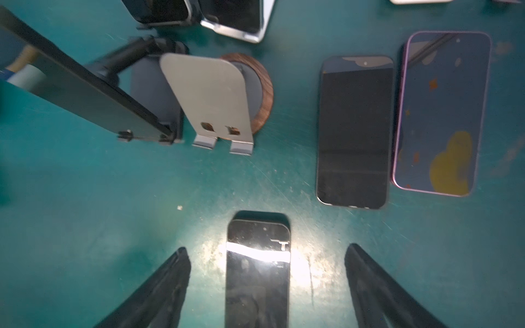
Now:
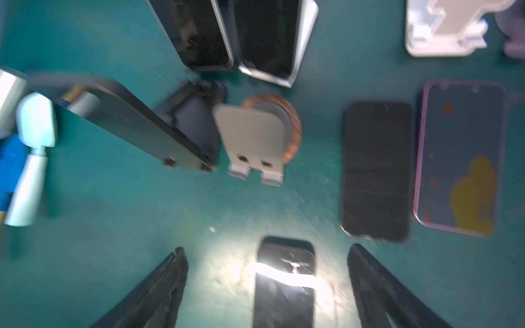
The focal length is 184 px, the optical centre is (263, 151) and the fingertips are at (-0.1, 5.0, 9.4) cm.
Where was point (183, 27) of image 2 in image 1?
out of view
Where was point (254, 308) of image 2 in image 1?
[226, 286]
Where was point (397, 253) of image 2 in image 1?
[374, 220]
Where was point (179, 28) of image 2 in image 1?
out of view
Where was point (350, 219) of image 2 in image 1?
[326, 188]
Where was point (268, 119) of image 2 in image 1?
[224, 69]
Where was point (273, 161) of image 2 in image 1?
[240, 128]
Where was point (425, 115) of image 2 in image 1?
[406, 70]
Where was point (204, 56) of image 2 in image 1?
[158, 8]
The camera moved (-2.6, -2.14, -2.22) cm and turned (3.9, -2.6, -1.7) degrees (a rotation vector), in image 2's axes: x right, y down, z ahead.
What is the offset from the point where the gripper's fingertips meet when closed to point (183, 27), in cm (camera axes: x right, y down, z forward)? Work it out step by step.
Match in image 1: out of view, so can't triangulate
Depth ≈ 20.4 cm
Right of the camera ≈ -8.8 cm
Down from the camera ≈ -12.9 cm
Offset = (right, down, depth) − fingertips = (-8.8, -12.9, 20.4) − (-0.1, 5.0, 9.4) = (-8.7, -17.9, 11.0) cm
If I closed now, would that point be between the fingertips? no
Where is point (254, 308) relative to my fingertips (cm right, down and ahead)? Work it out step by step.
Match in image 1: (226, 286)
Lens distortion: small
With the camera's turn undone = (226, 286) rotated by (-3.9, 2.6, 1.7) degrees = (229, 304)
Shift in x = 229 − 254 = -25 px
Pixels from centre = 229 − 263 = -34 px
Depth = (focal length × move right − pixels from centre × move ahead) ÷ shift = (184 × (-2.6) − (-34) × (-2.22)) ÷ (-25) = (-478.4 − 75.48) ÷ (-25) = -553.88 ÷ (-25) = 22.2 cm
Right of the camera ≈ -1.0 cm
Down from the camera ≈ 17.7 cm
Offset = (right, down, depth) − fingertips = (-1.0, 17.7, 22.2) − (-0.1, 5.0, 9.4) = (-0.9, 12.7, 12.8) cm
If I closed now, would that point be between the fingertips? no
